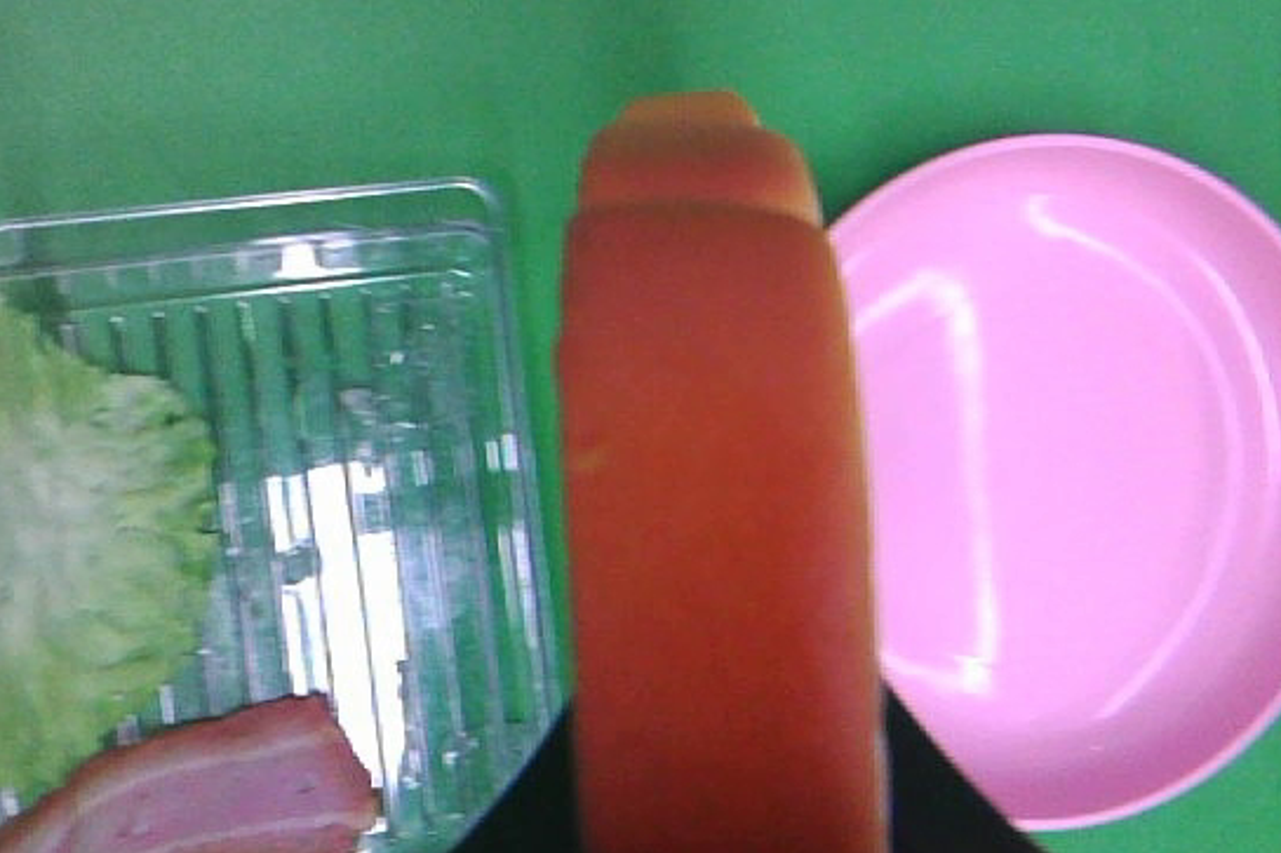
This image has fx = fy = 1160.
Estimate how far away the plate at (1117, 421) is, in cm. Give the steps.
True span: about 20.2 cm
Edges: (1078, 137), (1156, 802)
Apparent span = sqrt((1156 - 1078)^2 + (802 - 137)^2) = 670 px
Distance from the camera = focal length * true span / apparent span = 1160 * 20.2 / 670 = 35.0 cm
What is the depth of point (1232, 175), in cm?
38.9
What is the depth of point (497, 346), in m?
0.34
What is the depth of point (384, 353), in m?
0.34
